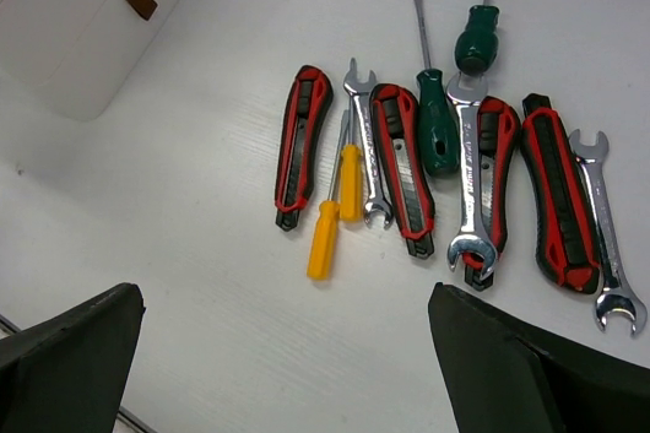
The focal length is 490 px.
Operator: Taking max over x of the image's centre point and the silver wrench at pixel <618, 298>, which would be picked, the object or the centre?
Robot: The object.
Operator: Would a small rightward shift of the gripper, as seen by the wrist camera, take it toward or away from the silver wrench at pixel <618, 298>?
Robot: Toward.
